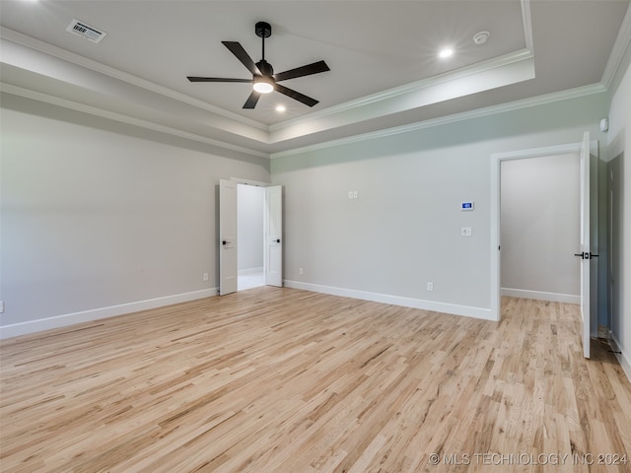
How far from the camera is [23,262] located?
3535 mm

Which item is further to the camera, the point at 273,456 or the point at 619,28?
the point at 619,28

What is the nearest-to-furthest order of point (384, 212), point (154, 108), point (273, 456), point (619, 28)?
point (273, 456) < point (619, 28) < point (154, 108) < point (384, 212)

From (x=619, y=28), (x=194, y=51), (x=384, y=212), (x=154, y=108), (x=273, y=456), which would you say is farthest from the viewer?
(x=384, y=212)

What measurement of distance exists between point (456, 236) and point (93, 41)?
5.01 meters

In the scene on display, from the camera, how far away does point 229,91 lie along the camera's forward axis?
419 centimetres

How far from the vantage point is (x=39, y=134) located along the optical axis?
12.0ft

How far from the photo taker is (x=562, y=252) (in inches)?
197

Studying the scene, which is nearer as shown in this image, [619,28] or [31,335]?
[619,28]

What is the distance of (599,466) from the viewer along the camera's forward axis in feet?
5.17

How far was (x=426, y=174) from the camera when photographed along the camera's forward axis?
4566mm

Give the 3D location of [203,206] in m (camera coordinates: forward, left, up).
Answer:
(5.36, 2.05, 0.55)

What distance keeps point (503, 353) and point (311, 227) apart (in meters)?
3.91

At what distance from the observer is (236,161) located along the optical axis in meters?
5.91

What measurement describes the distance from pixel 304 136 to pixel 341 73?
5.66 ft

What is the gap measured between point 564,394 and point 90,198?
5.62 metres

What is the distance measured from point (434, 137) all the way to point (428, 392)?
3639 millimetres

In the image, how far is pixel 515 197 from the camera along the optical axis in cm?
543

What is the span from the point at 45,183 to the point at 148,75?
1.88 m

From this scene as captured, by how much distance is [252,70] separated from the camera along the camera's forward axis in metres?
2.74

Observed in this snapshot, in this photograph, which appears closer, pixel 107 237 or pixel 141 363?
pixel 141 363

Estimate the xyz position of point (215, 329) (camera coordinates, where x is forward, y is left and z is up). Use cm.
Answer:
(371, 127, -118)

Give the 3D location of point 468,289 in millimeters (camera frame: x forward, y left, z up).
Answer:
(4215, -2206, -759)
